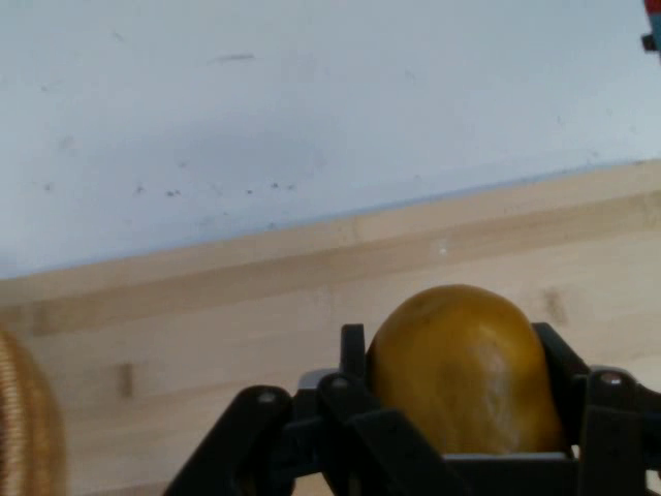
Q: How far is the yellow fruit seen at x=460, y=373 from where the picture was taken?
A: 151 millimetres.
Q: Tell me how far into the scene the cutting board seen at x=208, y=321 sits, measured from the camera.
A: 377 millimetres.
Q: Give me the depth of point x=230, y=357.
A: 366 millimetres.
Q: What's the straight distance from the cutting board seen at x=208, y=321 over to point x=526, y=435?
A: 261 millimetres.
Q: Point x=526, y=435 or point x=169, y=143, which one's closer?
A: Point x=526, y=435.
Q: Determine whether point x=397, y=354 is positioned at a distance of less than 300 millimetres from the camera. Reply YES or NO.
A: YES.
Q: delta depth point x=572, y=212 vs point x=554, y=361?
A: 217 millimetres.
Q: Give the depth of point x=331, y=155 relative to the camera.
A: 438 millimetres.
